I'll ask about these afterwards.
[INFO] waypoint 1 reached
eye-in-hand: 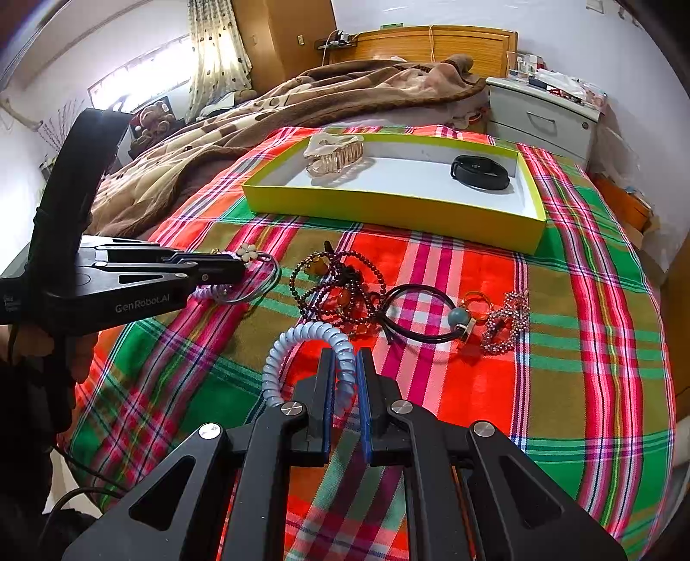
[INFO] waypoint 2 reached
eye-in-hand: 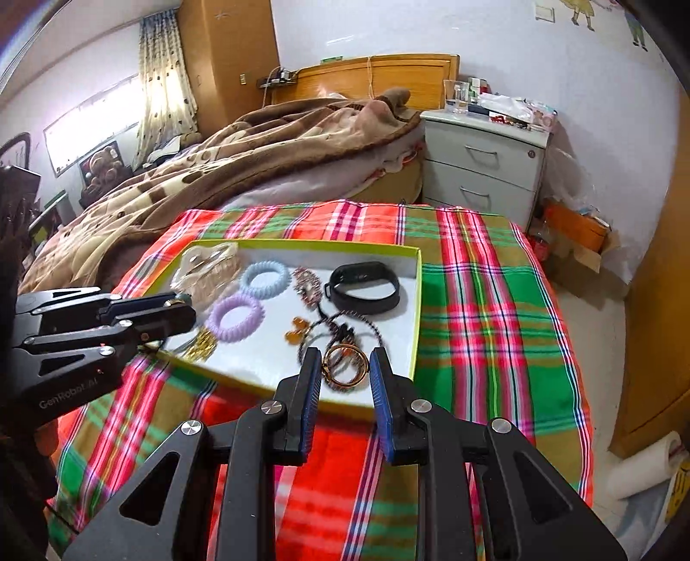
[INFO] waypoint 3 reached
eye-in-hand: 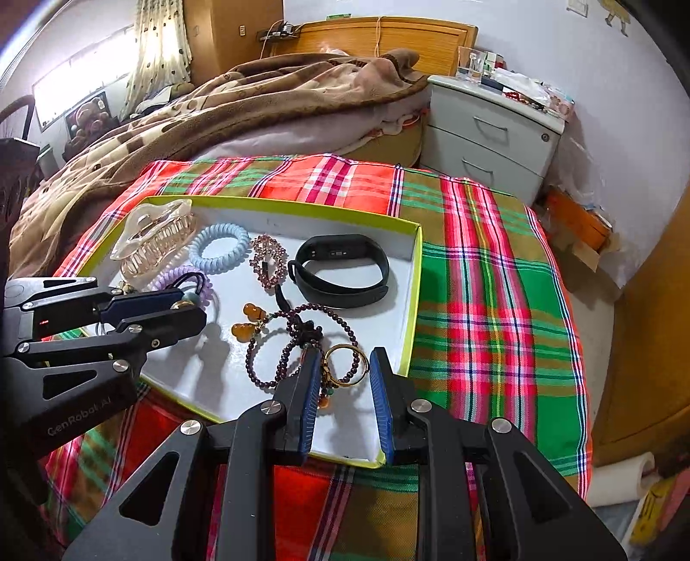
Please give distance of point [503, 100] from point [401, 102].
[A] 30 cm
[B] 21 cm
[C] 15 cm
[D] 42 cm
[A] 30 cm
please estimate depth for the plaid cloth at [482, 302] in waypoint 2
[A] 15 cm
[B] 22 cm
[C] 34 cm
[B] 22 cm
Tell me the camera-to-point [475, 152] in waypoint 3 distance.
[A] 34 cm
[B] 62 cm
[B] 62 cm
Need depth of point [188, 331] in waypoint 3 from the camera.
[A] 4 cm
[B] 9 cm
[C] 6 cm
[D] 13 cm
[D] 13 cm
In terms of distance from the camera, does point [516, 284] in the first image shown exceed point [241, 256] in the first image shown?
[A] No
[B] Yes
[A] No
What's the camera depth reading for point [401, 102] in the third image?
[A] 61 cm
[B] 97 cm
[A] 61 cm
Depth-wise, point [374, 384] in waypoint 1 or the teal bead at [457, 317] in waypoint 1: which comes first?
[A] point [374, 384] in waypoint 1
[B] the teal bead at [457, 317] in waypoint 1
[A] point [374, 384] in waypoint 1
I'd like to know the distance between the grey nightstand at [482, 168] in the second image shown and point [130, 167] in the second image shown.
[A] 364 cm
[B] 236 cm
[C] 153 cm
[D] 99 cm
[B] 236 cm
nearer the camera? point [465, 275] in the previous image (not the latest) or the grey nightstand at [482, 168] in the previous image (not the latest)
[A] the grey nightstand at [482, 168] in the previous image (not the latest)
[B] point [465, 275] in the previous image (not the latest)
[B] point [465, 275] in the previous image (not the latest)
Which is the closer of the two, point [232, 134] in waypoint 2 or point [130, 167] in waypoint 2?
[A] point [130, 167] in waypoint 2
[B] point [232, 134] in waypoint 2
[B] point [232, 134] in waypoint 2
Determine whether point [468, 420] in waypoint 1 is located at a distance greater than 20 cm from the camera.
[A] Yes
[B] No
[B] No
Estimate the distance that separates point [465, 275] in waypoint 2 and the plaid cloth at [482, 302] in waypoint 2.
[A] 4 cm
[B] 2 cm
[A] 4 cm
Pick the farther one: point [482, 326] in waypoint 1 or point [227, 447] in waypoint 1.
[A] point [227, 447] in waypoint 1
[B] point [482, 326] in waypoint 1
[B] point [482, 326] in waypoint 1
